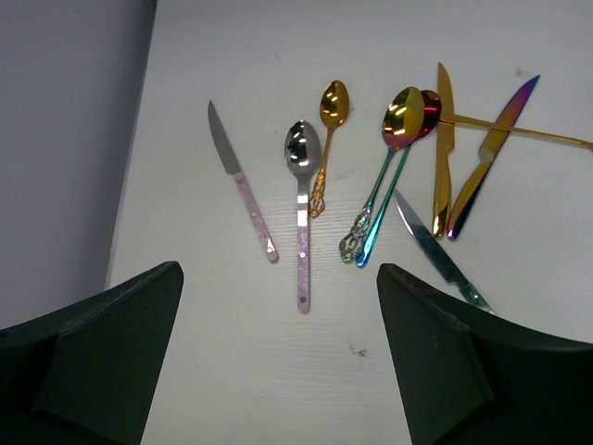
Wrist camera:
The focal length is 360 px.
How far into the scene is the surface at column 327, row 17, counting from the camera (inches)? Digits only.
18.9
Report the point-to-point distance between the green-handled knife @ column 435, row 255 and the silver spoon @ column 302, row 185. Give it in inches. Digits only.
6.2
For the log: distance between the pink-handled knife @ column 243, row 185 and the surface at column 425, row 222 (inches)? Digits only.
8.1
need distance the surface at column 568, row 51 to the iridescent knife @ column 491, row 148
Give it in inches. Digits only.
5.9
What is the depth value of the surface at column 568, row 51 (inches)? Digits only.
15.6
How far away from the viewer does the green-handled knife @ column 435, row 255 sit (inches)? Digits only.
14.0
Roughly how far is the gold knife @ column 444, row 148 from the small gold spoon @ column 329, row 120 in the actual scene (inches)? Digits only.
5.1
